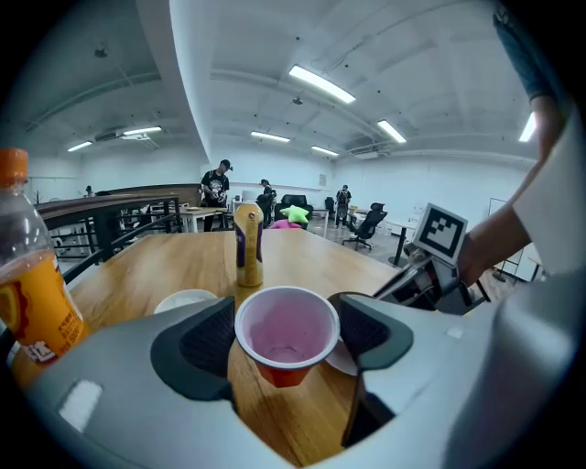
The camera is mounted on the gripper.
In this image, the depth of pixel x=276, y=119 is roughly 12.3 feet.
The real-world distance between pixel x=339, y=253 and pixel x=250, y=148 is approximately 19.3 feet.
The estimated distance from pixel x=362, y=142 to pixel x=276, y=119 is 11.1 feet.
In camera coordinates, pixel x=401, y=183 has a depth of 12.9 feet.
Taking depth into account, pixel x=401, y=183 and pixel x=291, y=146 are 15.0 feet apart.
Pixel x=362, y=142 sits 14.9 feet from the camera.
